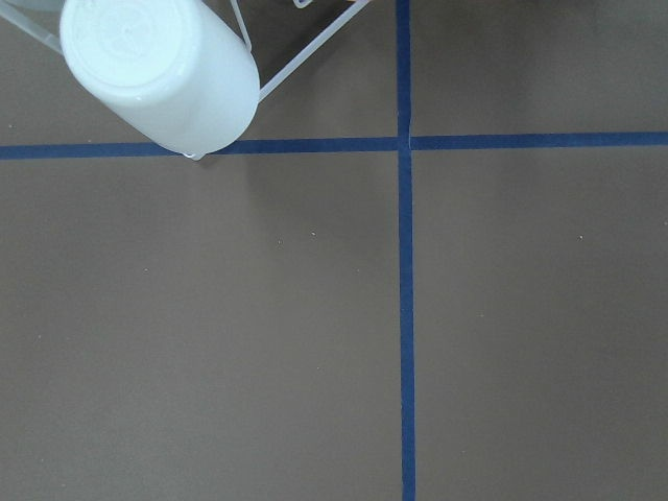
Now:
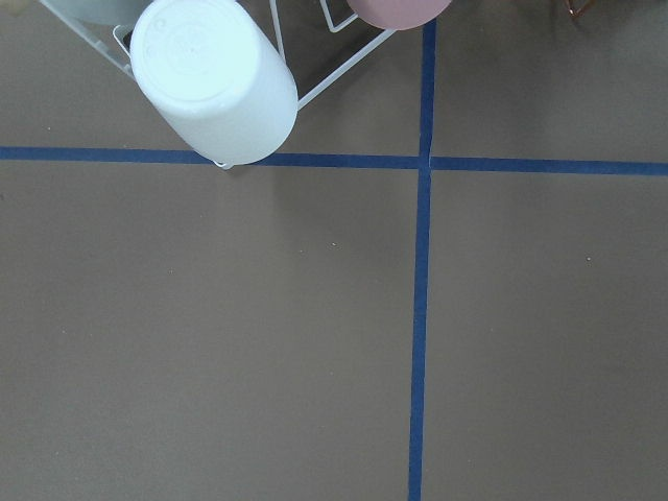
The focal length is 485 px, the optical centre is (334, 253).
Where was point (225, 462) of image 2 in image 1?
[213, 463]
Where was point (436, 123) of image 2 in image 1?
[415, 100]
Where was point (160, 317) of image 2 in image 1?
[136, 318]
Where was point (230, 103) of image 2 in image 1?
[172, 88]
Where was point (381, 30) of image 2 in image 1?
[350, 3]
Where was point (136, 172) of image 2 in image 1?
[102, 168]
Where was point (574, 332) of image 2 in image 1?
[569, 314]
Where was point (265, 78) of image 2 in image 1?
[212, 59]
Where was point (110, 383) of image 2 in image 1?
[89, 387]
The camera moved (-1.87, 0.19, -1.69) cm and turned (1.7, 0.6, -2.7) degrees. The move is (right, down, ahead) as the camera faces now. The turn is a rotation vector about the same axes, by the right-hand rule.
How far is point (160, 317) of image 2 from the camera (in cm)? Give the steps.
Match in image 1: (136, 318)
Lens distortion: small
With the camera's turn undone = (136, 318) rotated by (-1.7, -0.6, 2.7) degrees = (126, 323)
Parallax in x = 126 - 160 = -34 px
Pixels from centre = 126 - 334 = -208 px
Depth = (focal length × move right - pixels from centre × move ahead) / parallax = (485 × (-1.87) - (-208) × (-1.69)) / (-34) = (-906.95 - 351.52) / (-34) = -1258.47 / (-34) = 37.0 cm
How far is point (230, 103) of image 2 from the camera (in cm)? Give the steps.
Match in image 1: (172, 88)
Lens distortion: small
With the camera's turn undone = (172, 88) rotated by (-1.7, -0.6, 2.7) degrees = (176, 96)
Parallax in x = 176 - 230 = -54 px
Pixels from centre = 176 - 334 = -158 px
Depth = (focal length × move right - pixels from centre × move ahead) / parallax = (485 × (-1.87) - (-158) × (-1.69)) / (-54) = (-906.95 - 267.02) / (-54) = -1173.97 / (-54) = 21.7 cm
